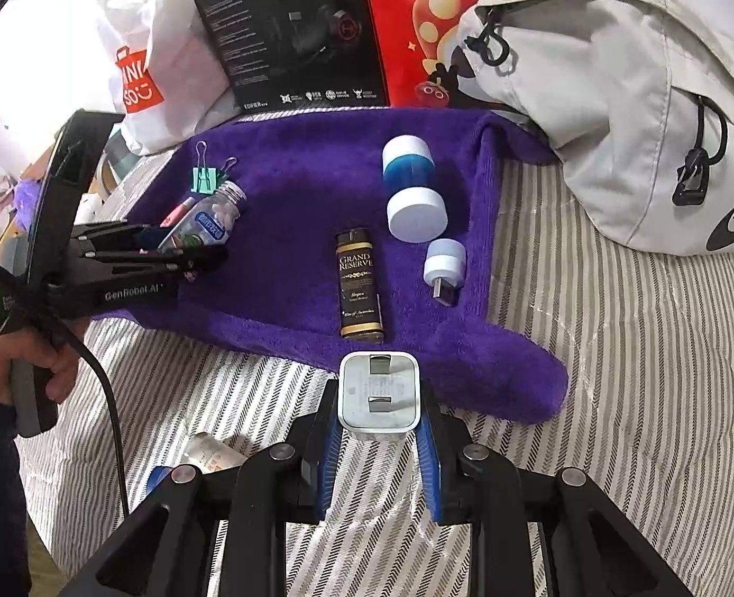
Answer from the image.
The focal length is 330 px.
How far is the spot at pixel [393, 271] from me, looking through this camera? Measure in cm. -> That's 19.8 centimetres.
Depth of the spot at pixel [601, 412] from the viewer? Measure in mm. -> Close to 135 millimetres.
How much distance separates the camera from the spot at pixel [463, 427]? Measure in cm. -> It's about 9.0 centimetres away.
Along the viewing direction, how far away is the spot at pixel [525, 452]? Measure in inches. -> Roughly 5.3 inches from the viewpoint.
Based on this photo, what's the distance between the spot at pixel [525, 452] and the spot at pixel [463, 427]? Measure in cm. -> 7.7 centimetres
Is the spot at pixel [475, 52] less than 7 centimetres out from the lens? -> no
